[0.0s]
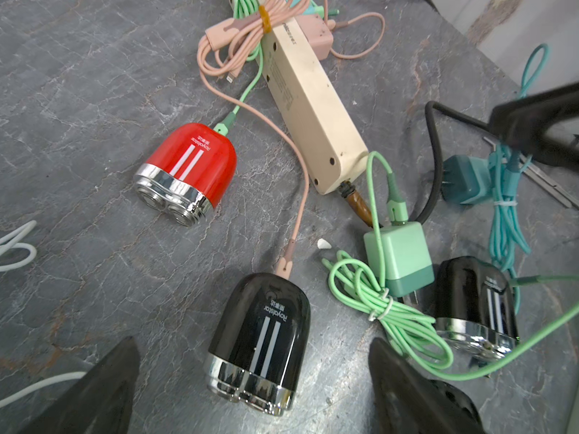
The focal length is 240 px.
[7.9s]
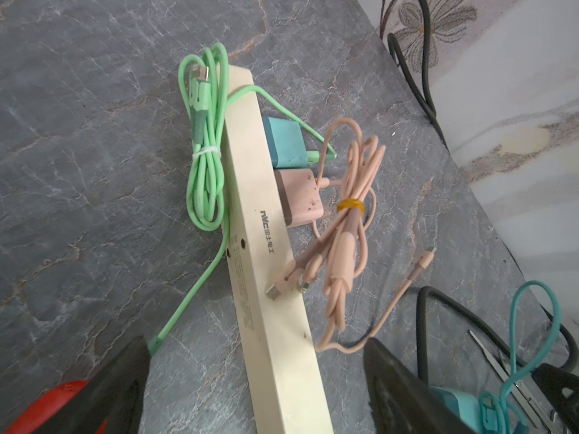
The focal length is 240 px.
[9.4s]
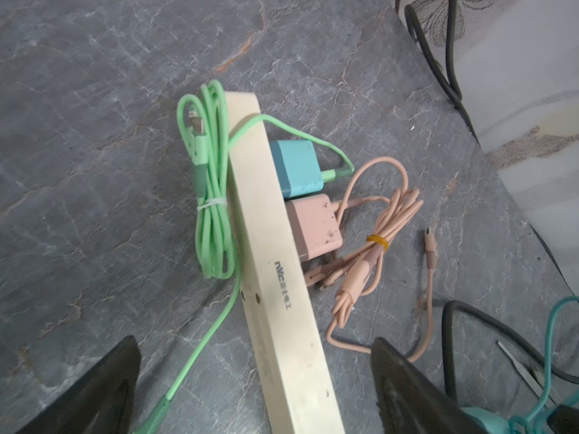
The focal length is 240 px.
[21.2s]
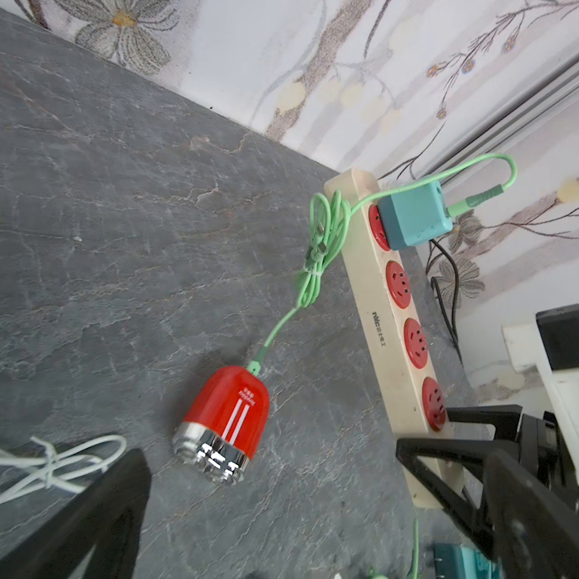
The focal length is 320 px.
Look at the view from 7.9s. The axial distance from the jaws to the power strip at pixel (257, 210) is 66 millimeters.
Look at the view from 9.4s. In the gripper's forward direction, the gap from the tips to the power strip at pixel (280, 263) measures 43 millimeters.
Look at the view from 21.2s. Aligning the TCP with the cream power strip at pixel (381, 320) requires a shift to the right.
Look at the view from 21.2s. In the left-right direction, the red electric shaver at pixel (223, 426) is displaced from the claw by 63 millimeters left.
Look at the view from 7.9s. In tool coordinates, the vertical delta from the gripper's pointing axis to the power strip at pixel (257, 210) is 25 millimeters up.
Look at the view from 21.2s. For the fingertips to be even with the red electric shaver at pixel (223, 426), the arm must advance 86 millimeters.
